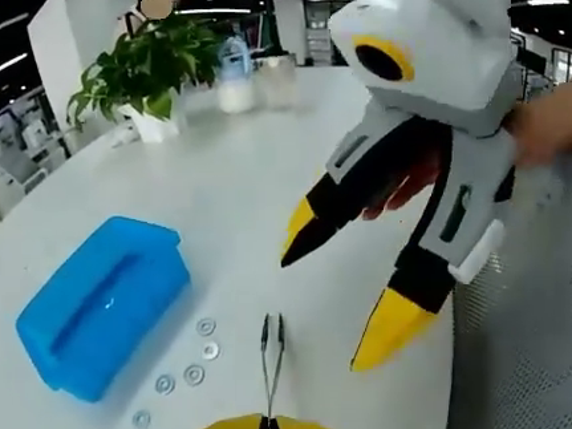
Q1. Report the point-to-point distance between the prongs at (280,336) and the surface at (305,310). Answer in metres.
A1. Somewhere around 0.032 meters.

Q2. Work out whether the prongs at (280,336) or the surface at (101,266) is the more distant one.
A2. Probably the surface at (101,266).

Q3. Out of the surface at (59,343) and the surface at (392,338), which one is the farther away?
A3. It would be the surface at (59,343).

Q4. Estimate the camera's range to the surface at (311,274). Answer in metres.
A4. Around 0.248 meters.

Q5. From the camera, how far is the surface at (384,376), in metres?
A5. Roughly 0.164 meters.

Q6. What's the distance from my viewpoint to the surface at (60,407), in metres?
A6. I'd estimate 0.147 meters.

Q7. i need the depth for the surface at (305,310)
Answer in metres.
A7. Around 0.218 meters.

